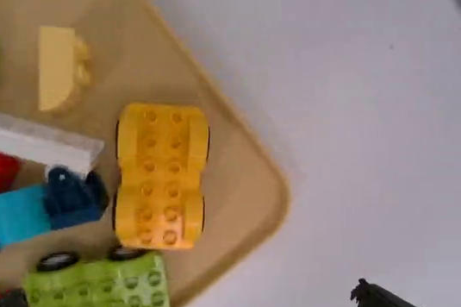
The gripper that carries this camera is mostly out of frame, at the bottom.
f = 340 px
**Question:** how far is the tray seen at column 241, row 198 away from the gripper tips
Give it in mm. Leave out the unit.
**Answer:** 162

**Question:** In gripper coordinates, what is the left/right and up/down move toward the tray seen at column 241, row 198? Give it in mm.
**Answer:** 36 right, 49 down

